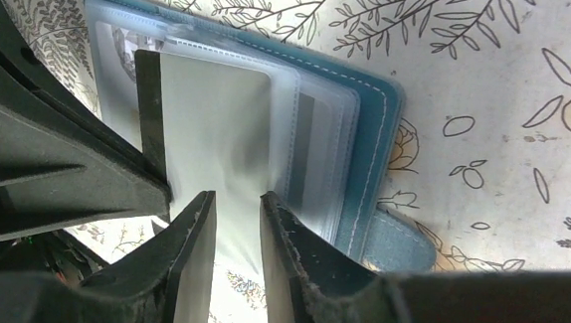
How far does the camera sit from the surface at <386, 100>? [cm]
Depth: 11.6 cm.
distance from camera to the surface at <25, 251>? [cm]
Somewhere near 41.2 cm.
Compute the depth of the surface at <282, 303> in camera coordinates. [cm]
Approximately 8.3 cm.
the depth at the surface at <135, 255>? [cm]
About 8.7 cm.
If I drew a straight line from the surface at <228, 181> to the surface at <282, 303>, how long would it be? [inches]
Roughly 3.2 in in a straight line.
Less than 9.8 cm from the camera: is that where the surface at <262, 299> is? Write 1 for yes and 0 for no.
0
